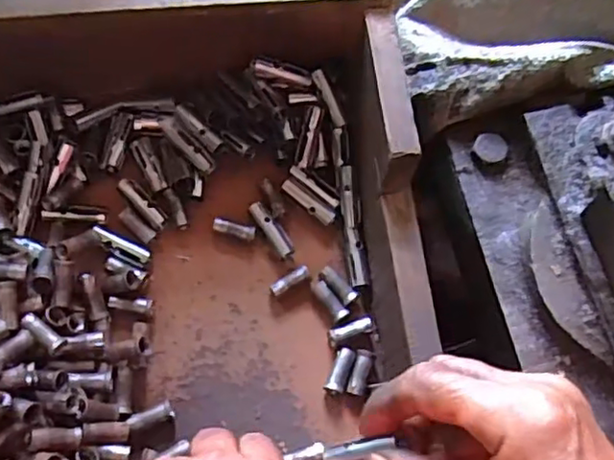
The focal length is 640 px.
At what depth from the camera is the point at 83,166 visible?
0.376 metres

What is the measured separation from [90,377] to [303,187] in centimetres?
16.2

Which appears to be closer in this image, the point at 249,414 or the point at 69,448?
the point at 69,448

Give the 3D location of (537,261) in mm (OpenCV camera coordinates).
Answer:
(121, 16, 344)

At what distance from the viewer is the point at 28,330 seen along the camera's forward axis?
317 millimetres

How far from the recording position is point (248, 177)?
0.387 m

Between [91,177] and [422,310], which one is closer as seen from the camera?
[422,310]

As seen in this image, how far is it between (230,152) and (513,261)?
0.570 feet

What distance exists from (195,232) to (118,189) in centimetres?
5.2

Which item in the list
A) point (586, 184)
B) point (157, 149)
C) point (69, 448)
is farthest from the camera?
point (157, 149)

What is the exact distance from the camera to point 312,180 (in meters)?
0.387

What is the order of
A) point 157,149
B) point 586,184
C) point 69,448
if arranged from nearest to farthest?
point 69,448 → point 586,184 → point 157,149

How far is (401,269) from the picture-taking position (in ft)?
1.082

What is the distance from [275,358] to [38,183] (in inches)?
6.59

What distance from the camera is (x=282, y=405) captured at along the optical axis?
0.354 metres

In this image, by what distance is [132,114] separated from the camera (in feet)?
1.269

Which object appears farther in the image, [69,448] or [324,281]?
[324,281]

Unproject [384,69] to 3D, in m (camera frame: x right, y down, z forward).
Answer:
(0.040, -0.084, 0.338)

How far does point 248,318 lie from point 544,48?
0.741 ft

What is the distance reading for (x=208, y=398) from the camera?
0.349 meters

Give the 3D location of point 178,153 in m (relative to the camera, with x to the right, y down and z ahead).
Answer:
(-0.076, -0.045, 0.375)

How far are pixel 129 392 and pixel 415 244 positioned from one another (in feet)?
0.563

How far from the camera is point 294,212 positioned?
0.389m
